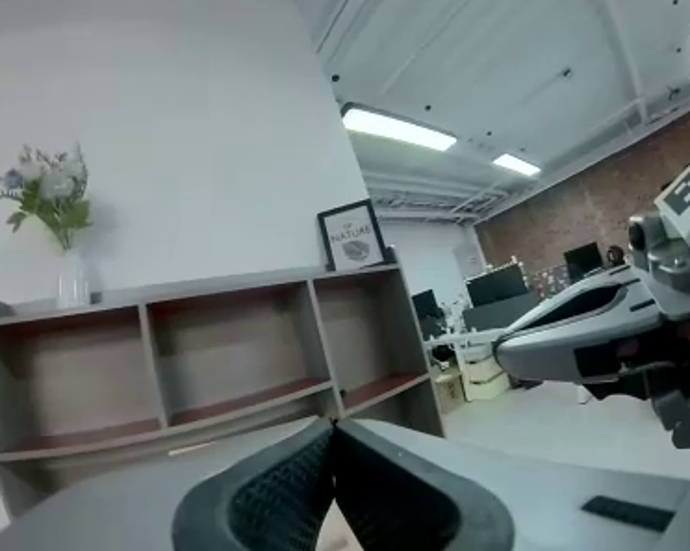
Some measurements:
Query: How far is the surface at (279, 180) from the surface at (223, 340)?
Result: about 0.47 meters
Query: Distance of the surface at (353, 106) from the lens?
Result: about 1.79 meters
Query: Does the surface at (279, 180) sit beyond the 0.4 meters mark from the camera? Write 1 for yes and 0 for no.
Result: 1
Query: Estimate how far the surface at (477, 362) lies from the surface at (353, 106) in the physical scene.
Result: about 2.91 meters
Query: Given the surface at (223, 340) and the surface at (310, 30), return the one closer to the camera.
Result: the surface at (223, 340)
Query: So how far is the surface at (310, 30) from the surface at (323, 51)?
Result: about 0.20 meters
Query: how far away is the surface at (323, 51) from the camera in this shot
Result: about 1.75 meters
